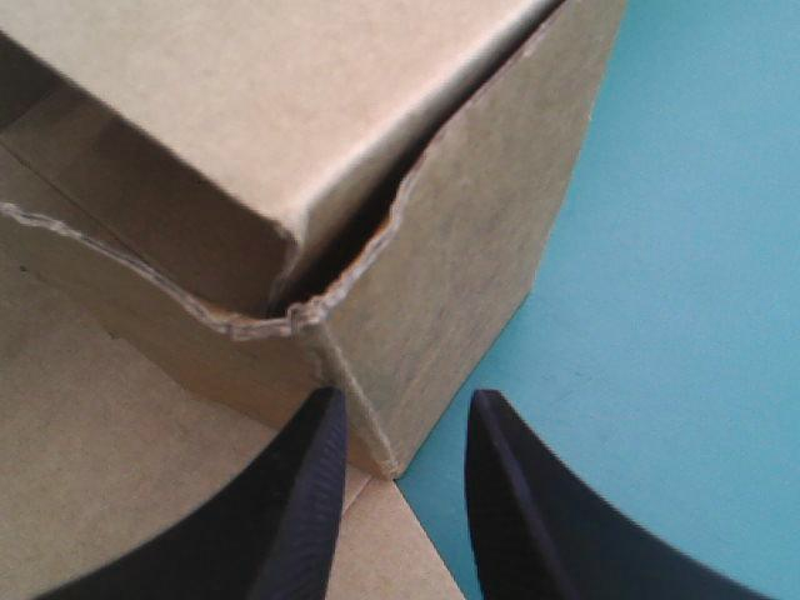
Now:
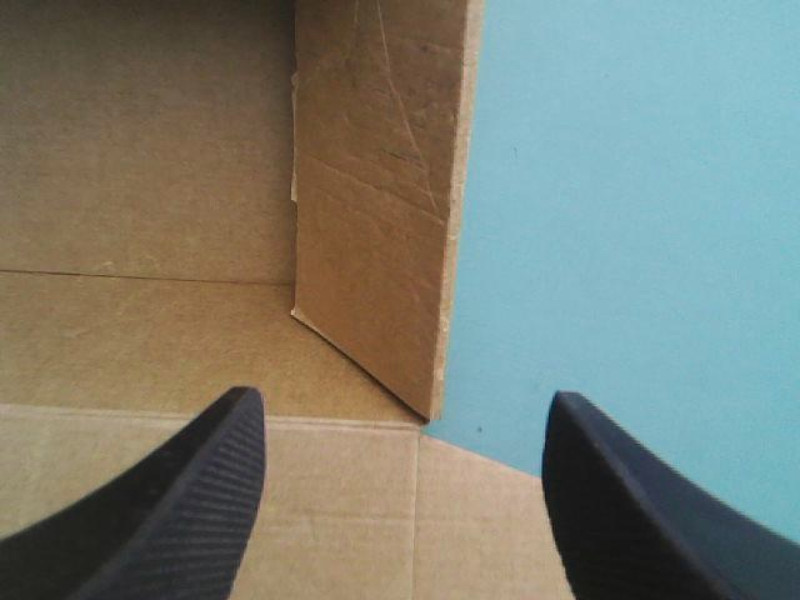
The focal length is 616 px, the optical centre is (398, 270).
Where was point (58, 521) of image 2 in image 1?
on the gripper
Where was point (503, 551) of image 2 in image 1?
out of view
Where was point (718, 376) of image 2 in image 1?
out of view
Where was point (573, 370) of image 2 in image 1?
out of view
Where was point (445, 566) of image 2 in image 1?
out of view
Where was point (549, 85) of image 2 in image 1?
out of view
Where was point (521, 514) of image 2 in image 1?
out of view
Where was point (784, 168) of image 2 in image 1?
out of view
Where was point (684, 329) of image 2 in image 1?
out of view
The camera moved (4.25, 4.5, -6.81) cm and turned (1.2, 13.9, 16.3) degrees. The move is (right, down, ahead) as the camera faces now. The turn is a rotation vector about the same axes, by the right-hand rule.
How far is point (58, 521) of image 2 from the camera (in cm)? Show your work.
Match in image 1: it moves with the camera, so can't triangulate
Depth ≈ 7.4 cm
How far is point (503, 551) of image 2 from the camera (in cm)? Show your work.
Match in image 1: out of view, so can't triangulate
Depth ≈ 27.8 cm
